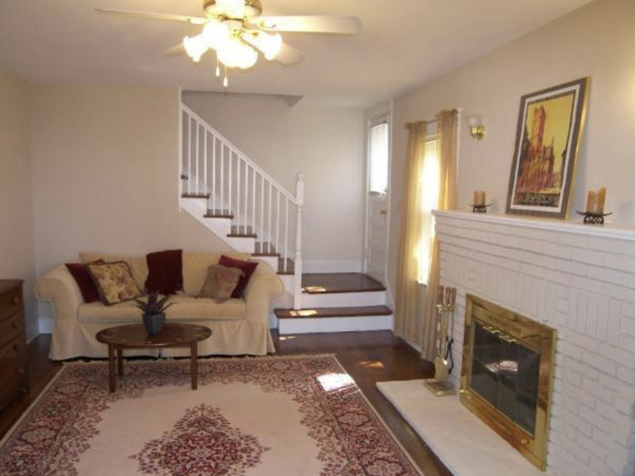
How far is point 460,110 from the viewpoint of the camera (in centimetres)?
414

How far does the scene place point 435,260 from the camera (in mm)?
4334

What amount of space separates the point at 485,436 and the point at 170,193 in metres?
3.88

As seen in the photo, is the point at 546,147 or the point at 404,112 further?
the point at 404,112

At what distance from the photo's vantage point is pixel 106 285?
14.8ft

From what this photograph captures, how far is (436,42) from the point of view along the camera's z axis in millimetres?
3480

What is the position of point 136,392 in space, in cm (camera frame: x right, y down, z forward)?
(-140, 119, 378)

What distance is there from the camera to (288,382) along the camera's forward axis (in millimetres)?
4005

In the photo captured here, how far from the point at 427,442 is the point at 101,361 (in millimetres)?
2908

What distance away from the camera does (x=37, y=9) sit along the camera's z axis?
2915 mm

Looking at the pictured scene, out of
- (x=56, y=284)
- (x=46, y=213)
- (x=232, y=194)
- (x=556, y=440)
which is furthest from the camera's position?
(x=232, y=194)

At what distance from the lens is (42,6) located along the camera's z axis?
2863mm

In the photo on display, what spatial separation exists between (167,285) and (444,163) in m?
2.92

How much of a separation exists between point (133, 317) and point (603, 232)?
373 cm

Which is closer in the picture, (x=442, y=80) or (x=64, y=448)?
(x=64, y=448)

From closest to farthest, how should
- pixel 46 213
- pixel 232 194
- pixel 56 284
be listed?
pixel 56 284 → pixel 46 213 → pixel 232 194

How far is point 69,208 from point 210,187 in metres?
1.65

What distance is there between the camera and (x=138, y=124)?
523cm

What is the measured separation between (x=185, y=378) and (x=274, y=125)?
362 centimetres

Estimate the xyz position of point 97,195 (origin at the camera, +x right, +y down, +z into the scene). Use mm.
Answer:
(-2353, -455, 5236)

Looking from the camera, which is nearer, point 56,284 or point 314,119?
point 56,284

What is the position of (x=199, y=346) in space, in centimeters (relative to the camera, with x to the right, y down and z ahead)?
(-108, 99, 451)

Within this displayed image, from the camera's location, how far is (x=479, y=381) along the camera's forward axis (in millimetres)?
3458
